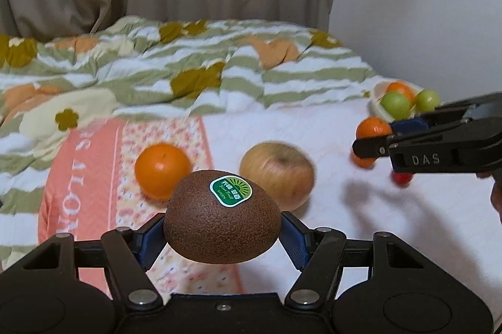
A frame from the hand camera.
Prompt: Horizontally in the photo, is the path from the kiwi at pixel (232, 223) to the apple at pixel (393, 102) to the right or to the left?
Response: right

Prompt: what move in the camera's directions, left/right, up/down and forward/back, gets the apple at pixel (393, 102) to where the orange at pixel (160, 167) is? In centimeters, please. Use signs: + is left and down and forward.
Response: 31.2, 9.0, -10.0

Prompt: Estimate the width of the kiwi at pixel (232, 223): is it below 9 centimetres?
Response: Yep

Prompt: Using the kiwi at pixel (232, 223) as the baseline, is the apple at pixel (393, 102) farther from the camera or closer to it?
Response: farther

